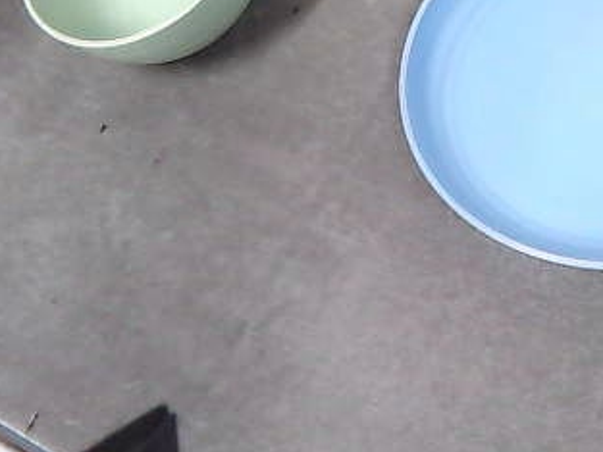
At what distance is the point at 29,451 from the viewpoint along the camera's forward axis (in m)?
0.43

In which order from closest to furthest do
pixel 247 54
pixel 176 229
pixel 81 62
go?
1. pixel 176 229
2. pixel 247 54
3. pixel 81 62

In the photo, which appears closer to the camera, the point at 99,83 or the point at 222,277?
the point at 222,277

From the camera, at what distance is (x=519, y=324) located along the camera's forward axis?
36.2cm

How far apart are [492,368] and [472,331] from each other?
18mm

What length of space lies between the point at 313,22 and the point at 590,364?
23.6 cm

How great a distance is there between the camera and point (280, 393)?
38.9 centimetres

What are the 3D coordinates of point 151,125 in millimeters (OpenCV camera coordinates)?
(-79, -54, 478)

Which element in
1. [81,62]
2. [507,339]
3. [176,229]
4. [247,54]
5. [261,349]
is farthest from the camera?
[81,62]

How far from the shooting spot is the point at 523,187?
1.247 ft

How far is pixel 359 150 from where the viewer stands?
1.395ft

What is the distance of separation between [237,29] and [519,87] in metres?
0.17

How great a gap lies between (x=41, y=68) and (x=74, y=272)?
0.14m

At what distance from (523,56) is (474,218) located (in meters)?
0.09

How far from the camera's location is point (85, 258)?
1.501ft

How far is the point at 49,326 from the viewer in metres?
0.45

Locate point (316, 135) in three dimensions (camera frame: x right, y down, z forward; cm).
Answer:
(0.8, -4.6, 43.8)

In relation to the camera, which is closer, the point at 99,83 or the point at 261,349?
the point at 261,349

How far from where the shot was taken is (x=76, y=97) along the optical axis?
0.51m

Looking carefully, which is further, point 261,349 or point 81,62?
point 81,62

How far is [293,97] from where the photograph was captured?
1.485ft

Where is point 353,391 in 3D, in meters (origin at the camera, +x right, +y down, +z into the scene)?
(0.023, 0.072, 0.377)

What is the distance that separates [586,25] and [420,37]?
0.08m
